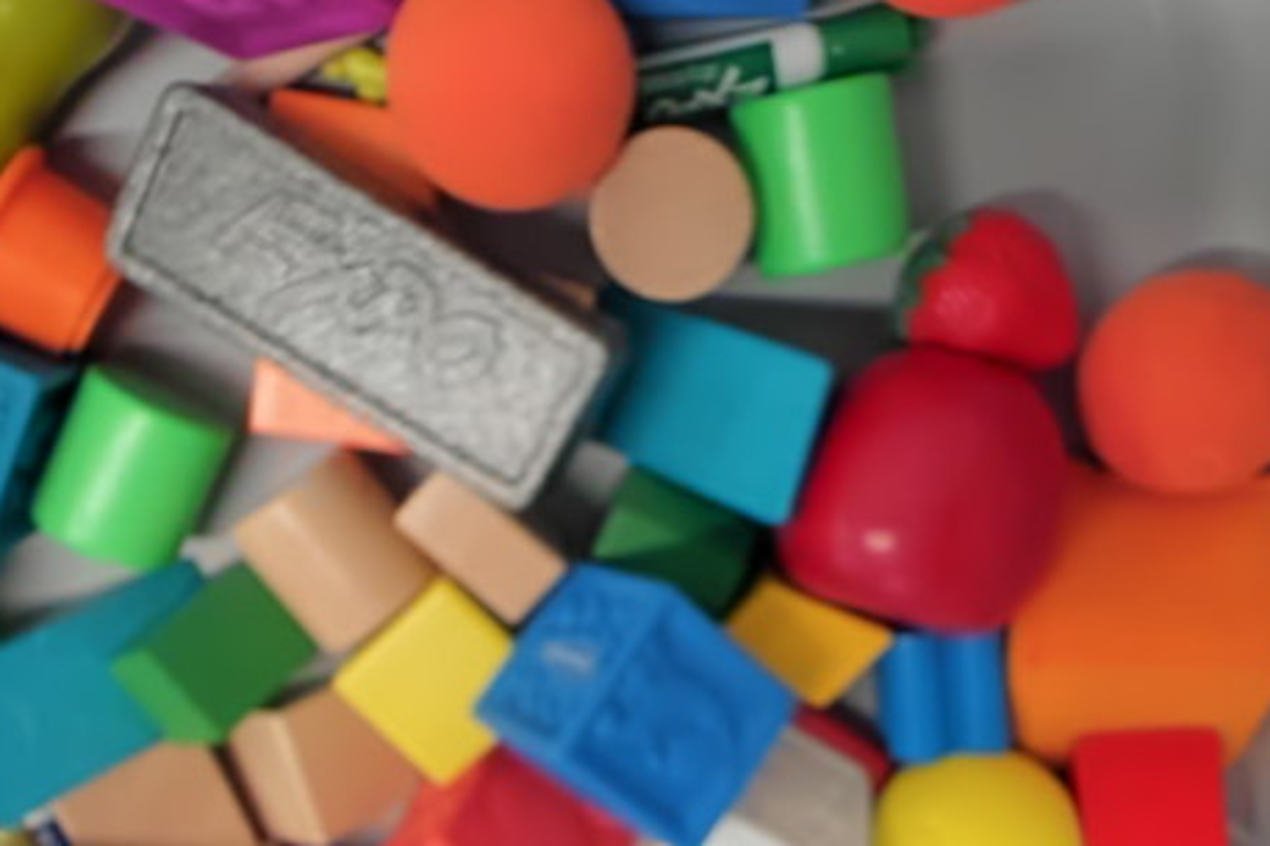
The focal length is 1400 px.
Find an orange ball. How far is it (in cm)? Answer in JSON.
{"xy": [508, 45], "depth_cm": 31.8}
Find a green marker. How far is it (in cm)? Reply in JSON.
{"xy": [700, 76], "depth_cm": 37.1}
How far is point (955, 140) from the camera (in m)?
0.39
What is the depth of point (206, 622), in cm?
39.4
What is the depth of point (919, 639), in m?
0.40
